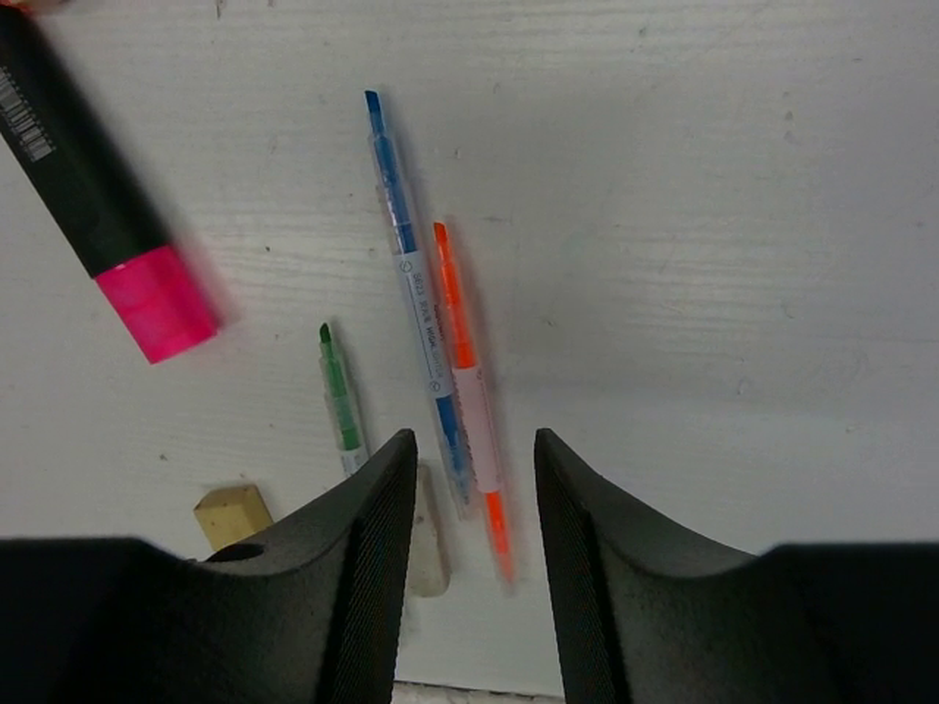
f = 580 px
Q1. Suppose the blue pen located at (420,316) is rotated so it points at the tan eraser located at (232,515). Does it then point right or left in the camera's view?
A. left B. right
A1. A.

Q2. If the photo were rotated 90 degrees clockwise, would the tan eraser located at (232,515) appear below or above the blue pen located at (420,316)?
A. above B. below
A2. A.

